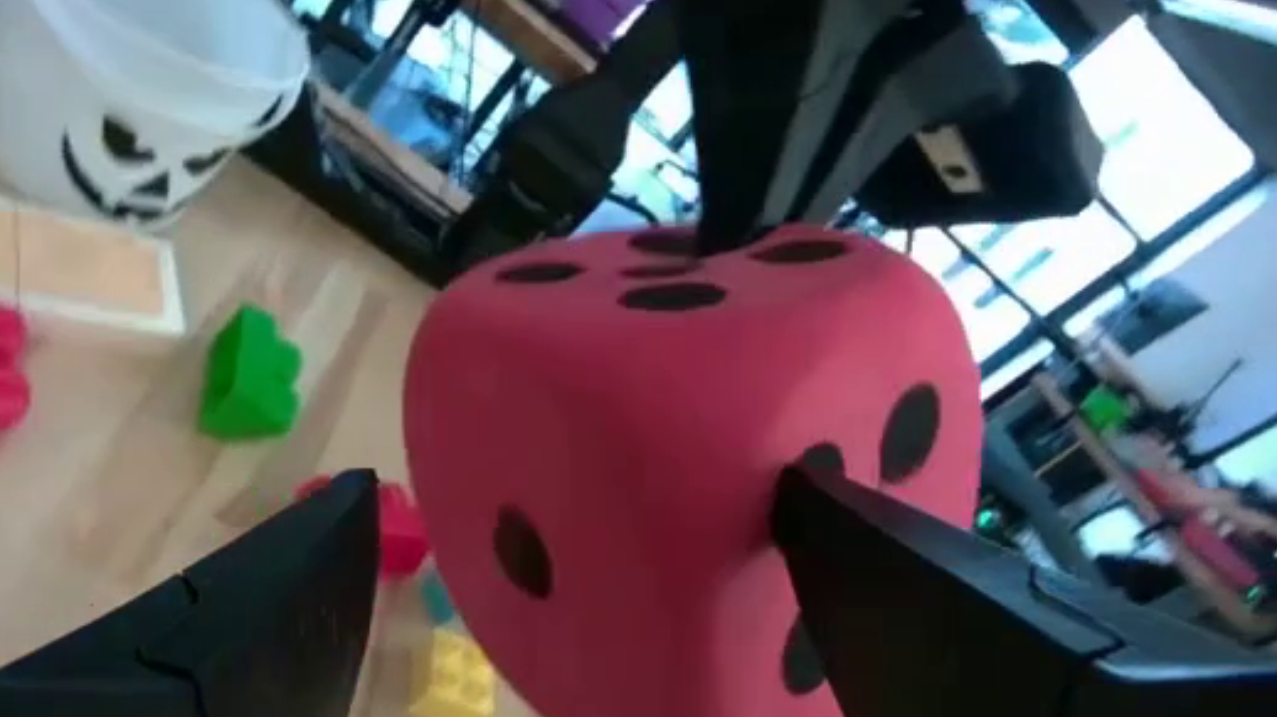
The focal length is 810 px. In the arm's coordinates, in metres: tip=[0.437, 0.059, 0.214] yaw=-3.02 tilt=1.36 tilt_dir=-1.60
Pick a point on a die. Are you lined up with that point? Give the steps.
Die: at (689, 469)
Spot straight below the gripper: (603, 511)
Gap right in the image: about 0.006 m
Gap up in the image: about 0.002 m
Image right, in the arm's axes = (cos(yaw), sin(yaw)) = (cos(-3.02), sin(-3.02)) = (-0.993, -0.121)
Image up, in the arm's axes = (-sin(yaw), cos(yaw)) = (0.121, -0.993)
Move = gap right * image right + gap up * image up = 0.006 * (-0.993, -0.121) + 0.002 * (0.121, -0.993) = (-0.006, -0.003) m
New position = tip + move = (0.437, 0.059) + (-0.006, -0.003) = (0.431, 0.056) m
Distance to move = sqrt((-0.006)^2 + (-0.003)^2) = 0.007 m
Lined up (within 0.02 m)? 0.007 < 0.02, so yes
